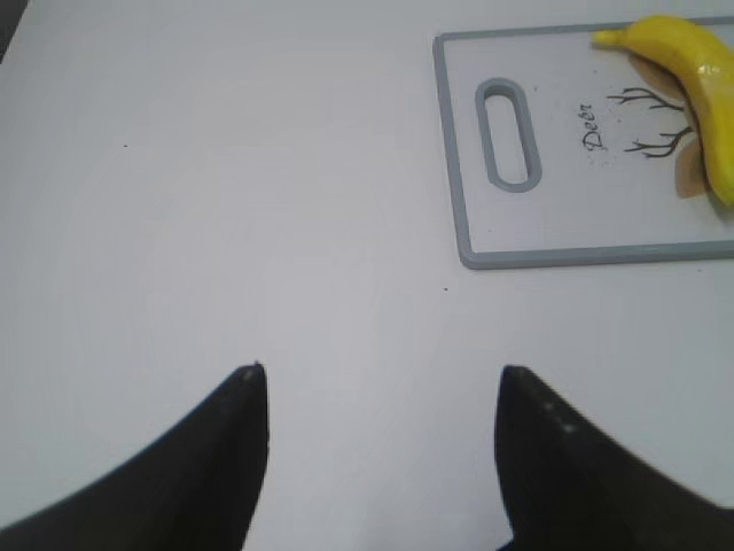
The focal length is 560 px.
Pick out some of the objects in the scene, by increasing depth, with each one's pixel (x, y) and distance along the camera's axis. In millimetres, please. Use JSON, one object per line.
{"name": "white cutting board", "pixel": [595, 200], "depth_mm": 404}
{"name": "yellow banana", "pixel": [703, 64], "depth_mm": 418}

